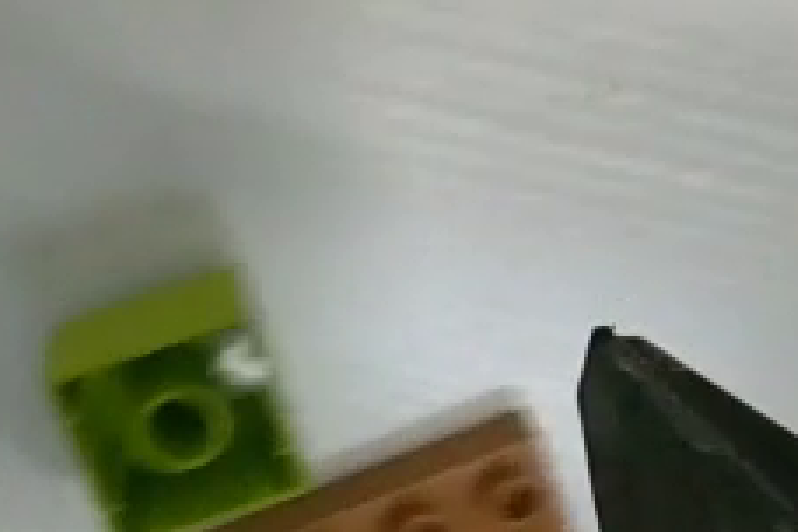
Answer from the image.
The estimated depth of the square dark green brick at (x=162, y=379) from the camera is 20.0 cm.
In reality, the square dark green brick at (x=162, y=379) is 3.1 cm wide.
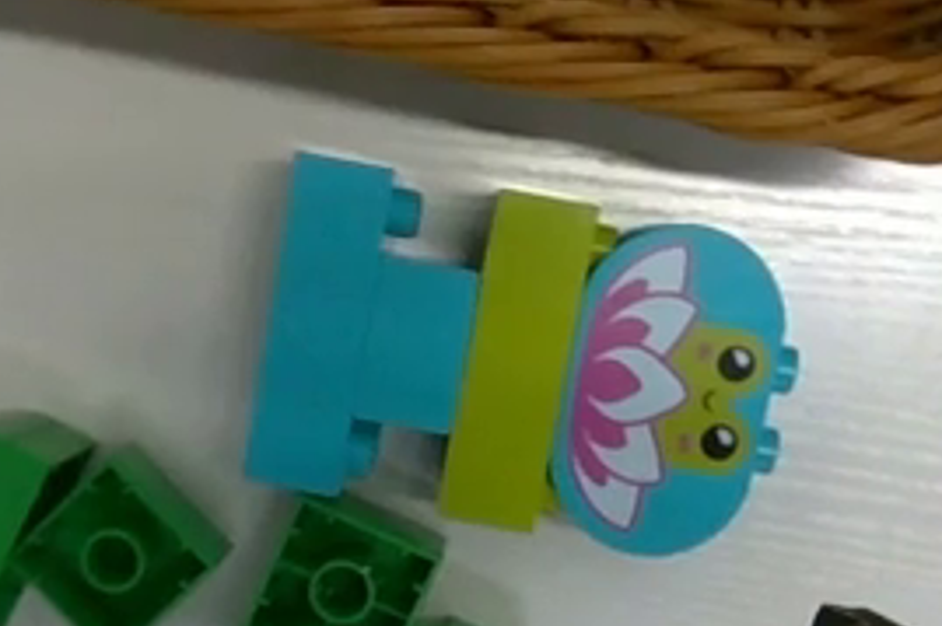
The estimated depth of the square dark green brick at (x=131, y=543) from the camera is 27.8 cm.
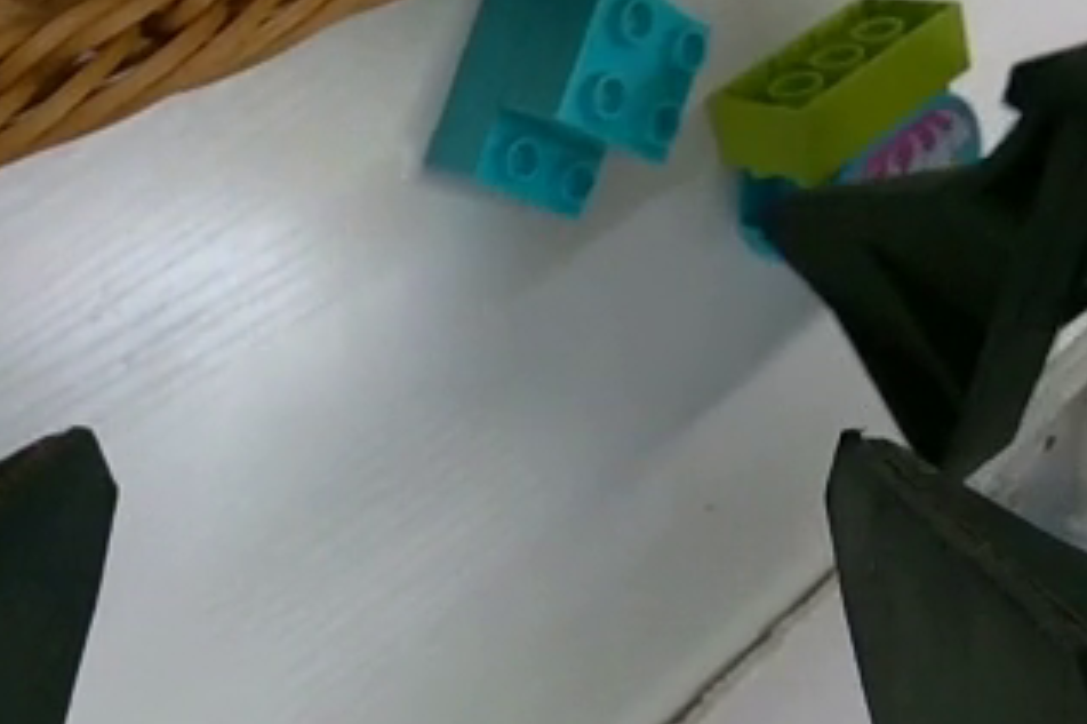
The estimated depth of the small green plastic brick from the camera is 31.8 cm.
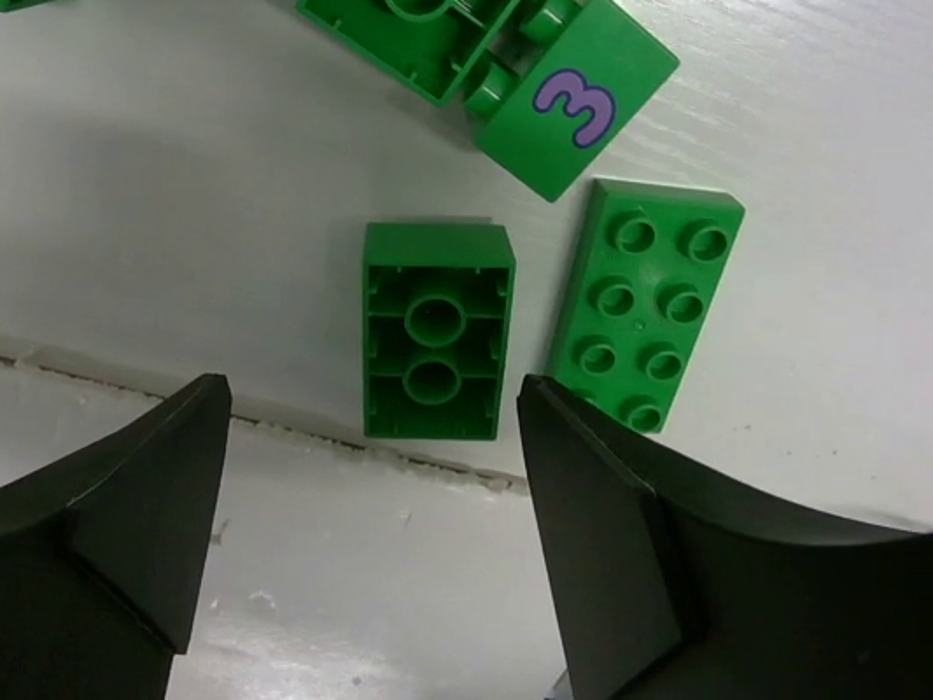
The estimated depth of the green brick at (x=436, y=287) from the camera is 14.5 cm.
